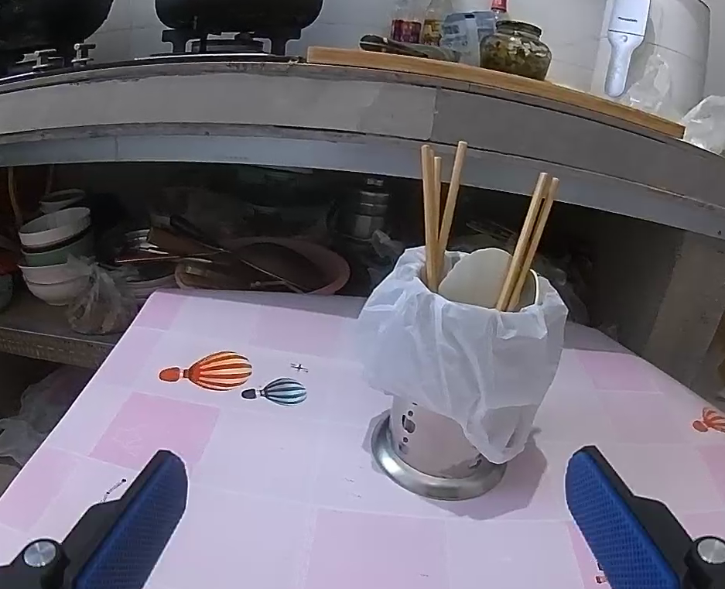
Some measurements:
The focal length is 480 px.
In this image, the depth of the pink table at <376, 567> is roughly 28.6 cm.
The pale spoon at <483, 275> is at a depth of 33.0 cm.
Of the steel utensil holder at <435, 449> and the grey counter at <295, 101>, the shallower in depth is the steel utensil holder.
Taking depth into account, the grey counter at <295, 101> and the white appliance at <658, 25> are 67.8 cm apart.
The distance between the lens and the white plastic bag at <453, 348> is 29.3 cm.
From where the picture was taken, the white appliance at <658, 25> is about 62.5 cm away.
